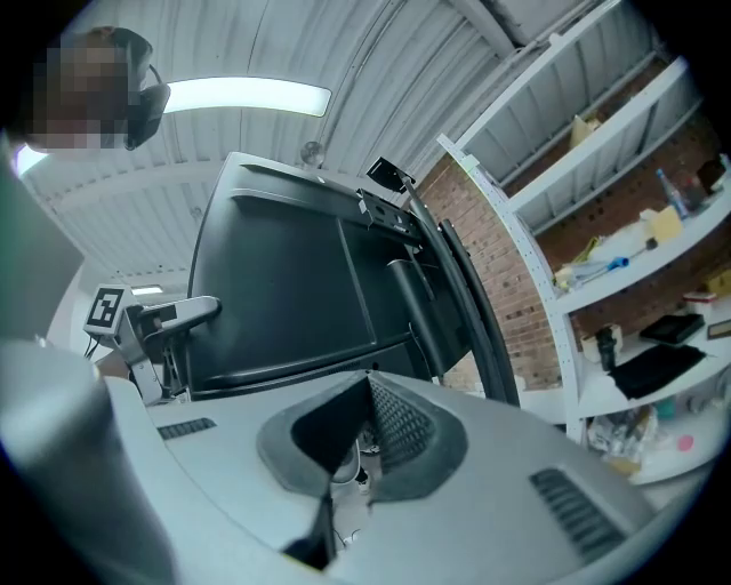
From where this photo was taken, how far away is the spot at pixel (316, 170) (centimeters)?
Maybe 156.4 cm.
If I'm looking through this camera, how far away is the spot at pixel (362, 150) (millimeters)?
It's roughly 1505 mm from the lens.
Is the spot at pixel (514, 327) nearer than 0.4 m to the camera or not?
nope
